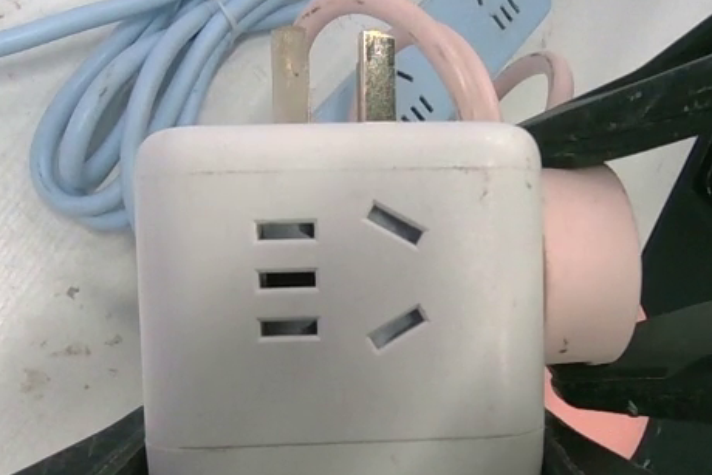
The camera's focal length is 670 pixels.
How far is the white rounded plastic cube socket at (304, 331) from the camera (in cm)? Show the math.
Real span: about 5.5 cm
Edge pixels: (143, 336), (542, 324)
Apparent span = sqrt((542 - 143)^2 + (336 - 324)^2) = 399 px
Distance from the camera = focal length * real span / apparent span = 670 * 5.5 / 399 = 9.2 cm
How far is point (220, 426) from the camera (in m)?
0.090
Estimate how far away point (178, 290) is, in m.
0.089
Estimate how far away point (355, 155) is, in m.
0.089
